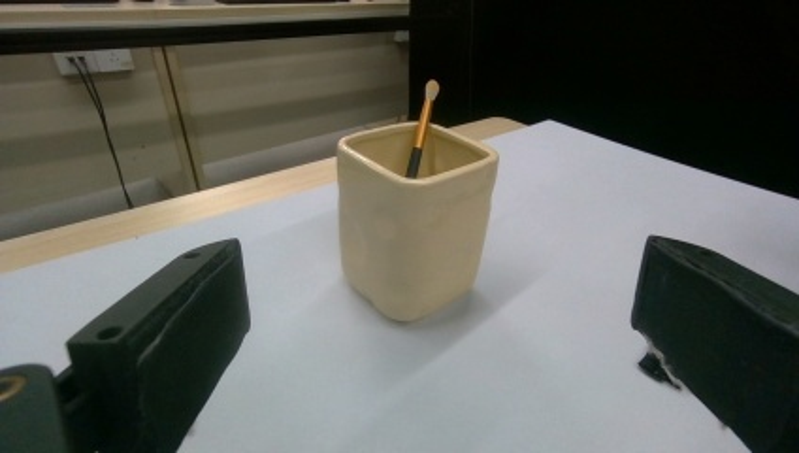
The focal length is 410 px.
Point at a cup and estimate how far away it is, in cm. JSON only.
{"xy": [419, 227], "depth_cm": 22.6}
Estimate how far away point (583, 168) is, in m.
0.503
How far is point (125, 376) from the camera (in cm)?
5.4
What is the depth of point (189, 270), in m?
0.075
